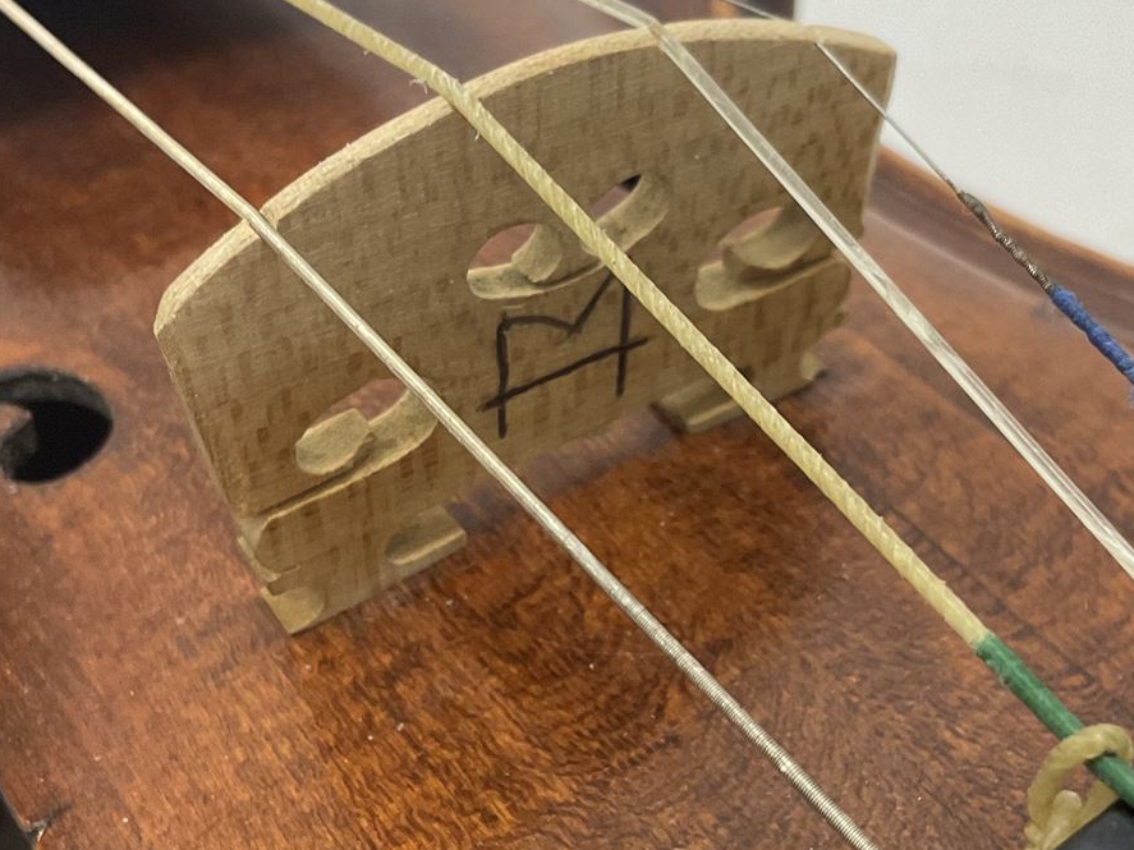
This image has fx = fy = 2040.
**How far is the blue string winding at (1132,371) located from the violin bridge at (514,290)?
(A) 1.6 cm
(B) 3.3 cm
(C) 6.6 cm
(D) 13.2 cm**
B

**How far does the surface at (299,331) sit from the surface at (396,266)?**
0.6 cm

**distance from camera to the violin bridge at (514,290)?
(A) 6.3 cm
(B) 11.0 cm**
B

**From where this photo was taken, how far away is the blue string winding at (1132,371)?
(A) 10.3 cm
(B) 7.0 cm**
A

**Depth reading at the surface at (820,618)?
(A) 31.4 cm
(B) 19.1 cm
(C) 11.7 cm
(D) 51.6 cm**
C

